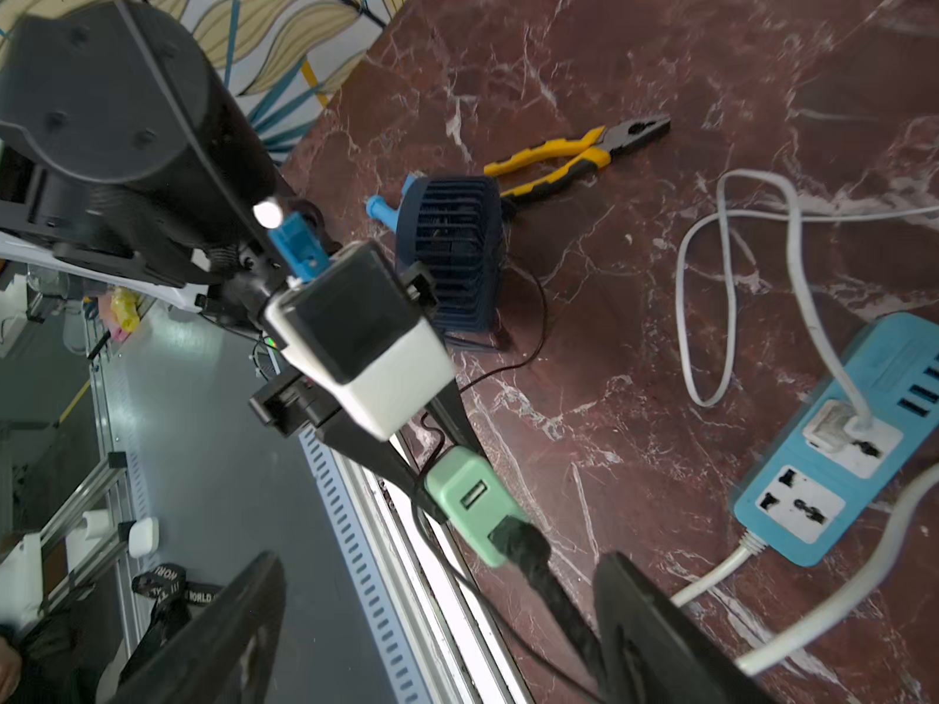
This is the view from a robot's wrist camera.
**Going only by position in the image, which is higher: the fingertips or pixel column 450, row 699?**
The fingertips.

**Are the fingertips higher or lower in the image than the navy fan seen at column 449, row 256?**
Lower.

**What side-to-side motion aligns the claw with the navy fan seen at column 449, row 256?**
Right by 8 mm.

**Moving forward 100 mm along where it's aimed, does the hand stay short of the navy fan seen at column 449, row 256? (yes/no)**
Yes.

